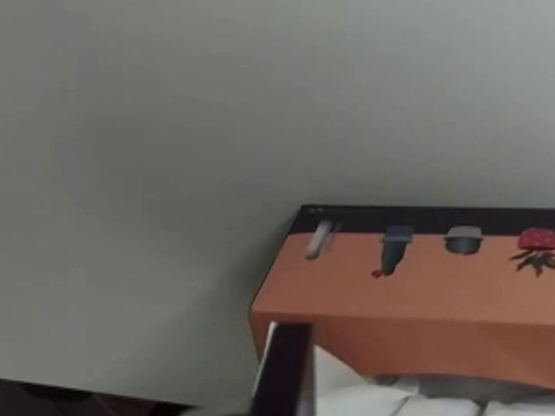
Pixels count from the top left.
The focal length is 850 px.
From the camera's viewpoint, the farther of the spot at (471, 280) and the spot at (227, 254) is the spot at (227, 254).
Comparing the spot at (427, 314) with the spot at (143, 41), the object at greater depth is the spot at (143, 41).
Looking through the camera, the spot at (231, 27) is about 21.0 in away.
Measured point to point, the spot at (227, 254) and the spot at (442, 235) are 7.0 in apart.
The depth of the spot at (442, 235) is 20.6 in.
